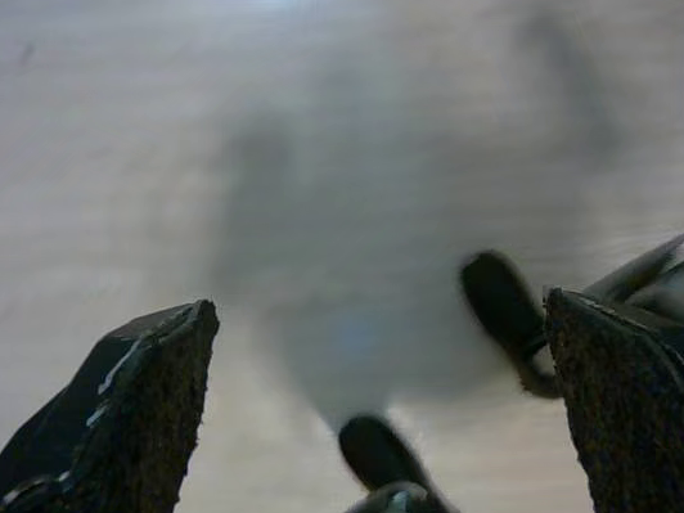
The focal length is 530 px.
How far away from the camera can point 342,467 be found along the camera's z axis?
61.6 cm

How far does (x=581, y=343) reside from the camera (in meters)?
0.091

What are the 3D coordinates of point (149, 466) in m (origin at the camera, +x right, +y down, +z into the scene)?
(-0.028, 0.030, 0.075)

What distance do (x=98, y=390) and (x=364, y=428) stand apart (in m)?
0.582

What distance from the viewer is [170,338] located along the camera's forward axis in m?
0.082

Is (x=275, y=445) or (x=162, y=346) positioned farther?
(x=275, y=445)

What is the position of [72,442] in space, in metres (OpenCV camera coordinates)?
(-0.032, 0.022, 0.060)

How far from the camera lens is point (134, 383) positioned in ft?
0.227

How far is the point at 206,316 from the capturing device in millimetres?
101

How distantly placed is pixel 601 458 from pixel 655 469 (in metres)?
0.013

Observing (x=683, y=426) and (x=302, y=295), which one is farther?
(x=302, y=295)

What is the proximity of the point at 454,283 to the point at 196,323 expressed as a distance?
0.566 metres

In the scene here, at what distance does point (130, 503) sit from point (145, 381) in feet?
0.052

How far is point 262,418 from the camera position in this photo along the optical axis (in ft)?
2.031

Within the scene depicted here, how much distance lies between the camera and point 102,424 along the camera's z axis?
6.3cm

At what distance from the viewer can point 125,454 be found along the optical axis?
0.067 meters

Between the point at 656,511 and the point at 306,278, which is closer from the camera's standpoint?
the point at 656,511

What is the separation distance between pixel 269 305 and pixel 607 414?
1.815 feet

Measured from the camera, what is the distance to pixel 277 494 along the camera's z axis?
61.2cm

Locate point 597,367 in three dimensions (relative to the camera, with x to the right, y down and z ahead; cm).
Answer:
(4.1, 1.8, 8.5)

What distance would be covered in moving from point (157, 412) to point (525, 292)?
598mm
